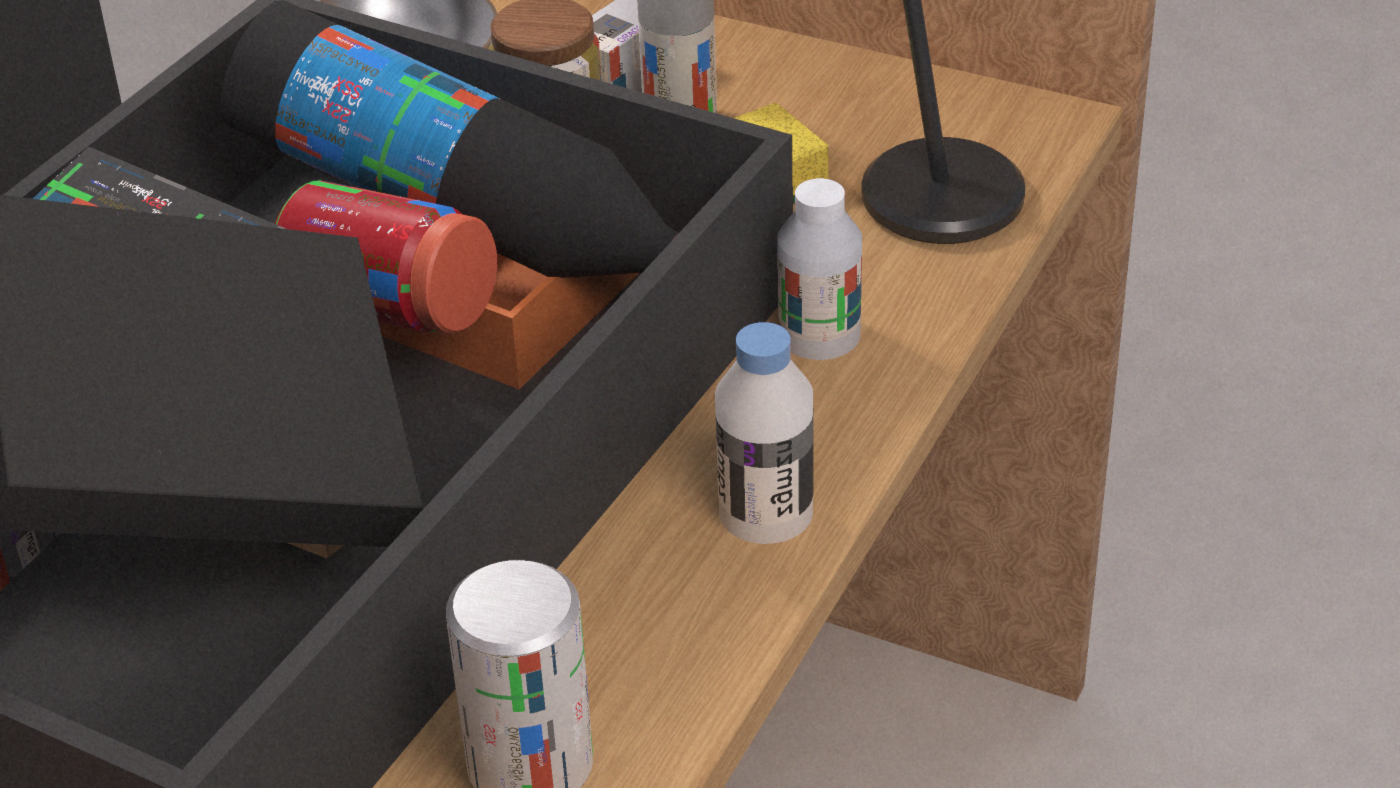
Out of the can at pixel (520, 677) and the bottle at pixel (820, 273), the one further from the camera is the bottle.
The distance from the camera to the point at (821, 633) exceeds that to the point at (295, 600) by 3 feet.
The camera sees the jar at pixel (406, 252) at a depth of 5 feet.
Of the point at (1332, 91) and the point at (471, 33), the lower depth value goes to the point at (471, 33).
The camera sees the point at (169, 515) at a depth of 4 feet.
